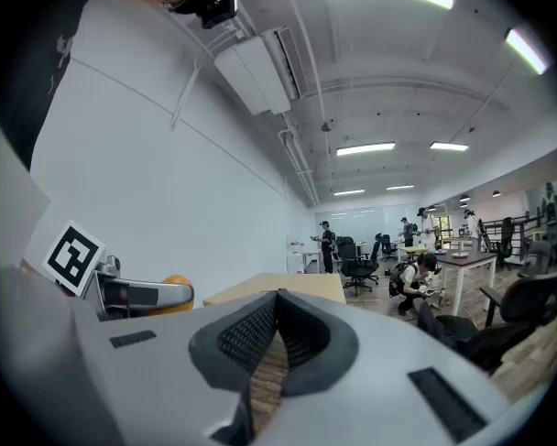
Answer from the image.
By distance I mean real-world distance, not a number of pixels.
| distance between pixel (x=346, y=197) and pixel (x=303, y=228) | 2.2 m |
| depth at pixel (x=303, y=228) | 4.5 m |
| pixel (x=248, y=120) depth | 1.6 m |
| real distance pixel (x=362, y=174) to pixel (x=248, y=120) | 4.6 m |
